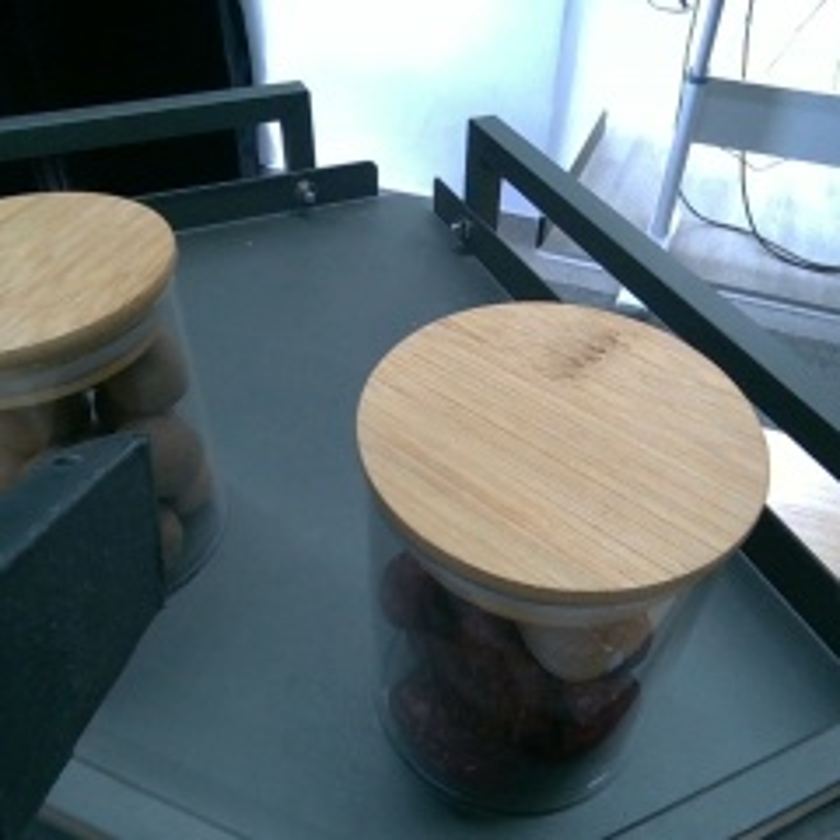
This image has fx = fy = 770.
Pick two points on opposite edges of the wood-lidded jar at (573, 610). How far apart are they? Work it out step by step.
True size ≈ 9.5 cm
Edges: (550, 307), (588, 792)
Size in pixels = sqrt((588 - 550)^2 + (792 - 307)^2) = 486 px
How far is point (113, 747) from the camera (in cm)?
16.2
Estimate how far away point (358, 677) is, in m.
0.174
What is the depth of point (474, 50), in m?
1.723
